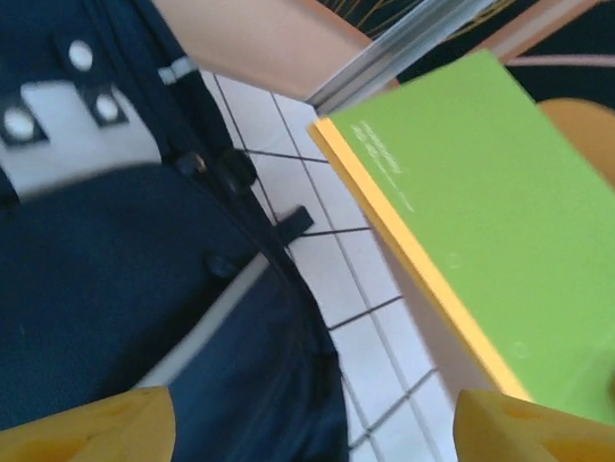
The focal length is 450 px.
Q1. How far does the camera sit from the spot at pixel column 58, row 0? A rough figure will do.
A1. around 0.28m

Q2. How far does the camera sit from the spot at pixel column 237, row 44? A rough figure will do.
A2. around 0.50m

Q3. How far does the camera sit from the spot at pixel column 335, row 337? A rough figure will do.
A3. around 0.43m

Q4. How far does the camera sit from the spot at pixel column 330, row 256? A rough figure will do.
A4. around 0.50m

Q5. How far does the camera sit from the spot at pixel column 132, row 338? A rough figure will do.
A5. around 0.20m

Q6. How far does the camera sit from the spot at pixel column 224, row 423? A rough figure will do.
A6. around 0.22m

